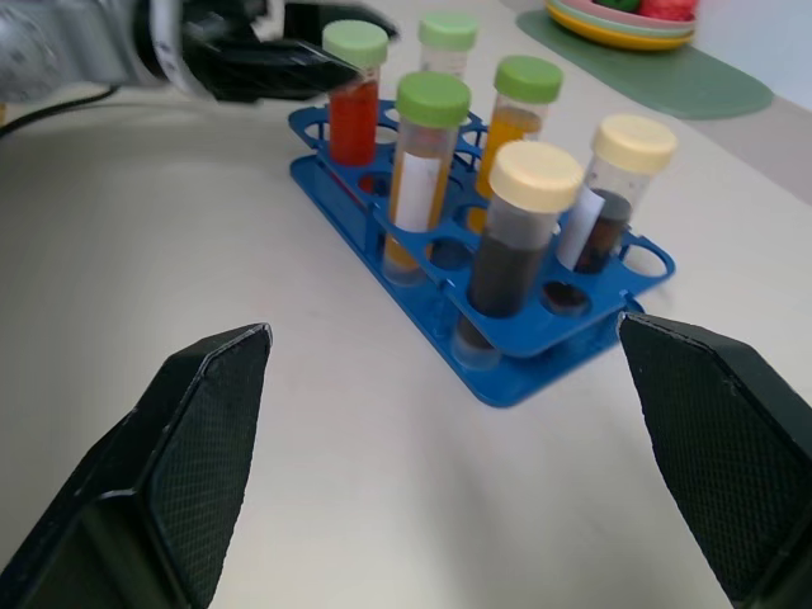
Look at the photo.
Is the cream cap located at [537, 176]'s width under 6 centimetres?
yes
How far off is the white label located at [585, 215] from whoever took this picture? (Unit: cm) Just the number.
24.5
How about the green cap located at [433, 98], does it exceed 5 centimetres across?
no
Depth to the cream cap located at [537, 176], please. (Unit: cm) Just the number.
18.4
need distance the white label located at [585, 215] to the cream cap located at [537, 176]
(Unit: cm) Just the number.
7.2
